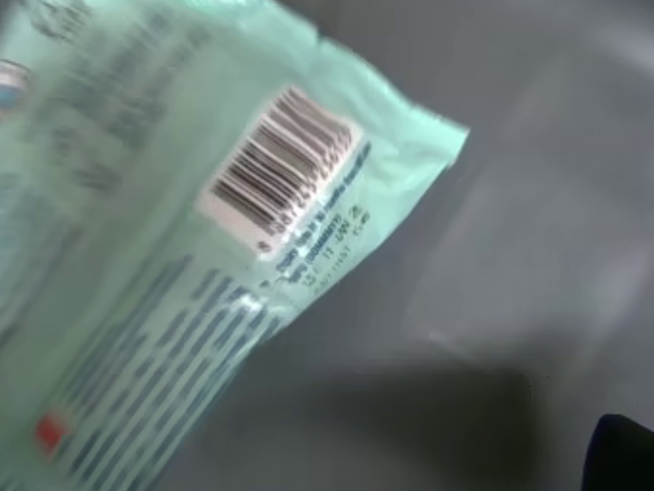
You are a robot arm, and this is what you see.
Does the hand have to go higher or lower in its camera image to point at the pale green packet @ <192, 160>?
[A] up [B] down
A
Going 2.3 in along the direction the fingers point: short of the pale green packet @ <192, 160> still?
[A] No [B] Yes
A
